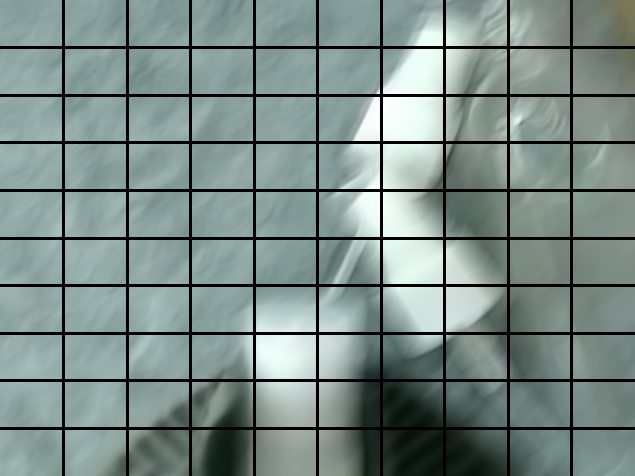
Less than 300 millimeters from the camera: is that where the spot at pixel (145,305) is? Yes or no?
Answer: yes
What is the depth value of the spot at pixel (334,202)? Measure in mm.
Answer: 210 millimeters
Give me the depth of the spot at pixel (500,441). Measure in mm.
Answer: 187 millimeters
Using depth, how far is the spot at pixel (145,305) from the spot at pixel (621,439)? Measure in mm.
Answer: 121 millimeters
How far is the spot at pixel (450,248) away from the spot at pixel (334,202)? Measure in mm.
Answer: 40 millimeters
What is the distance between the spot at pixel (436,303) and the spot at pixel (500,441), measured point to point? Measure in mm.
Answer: 38 millimeters
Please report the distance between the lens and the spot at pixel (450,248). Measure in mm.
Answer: 182 millimeters
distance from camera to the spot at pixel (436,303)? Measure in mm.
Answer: 179 millimeters
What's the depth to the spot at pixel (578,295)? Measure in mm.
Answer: 196 millimeters
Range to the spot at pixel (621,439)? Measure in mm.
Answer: 184 millimeters
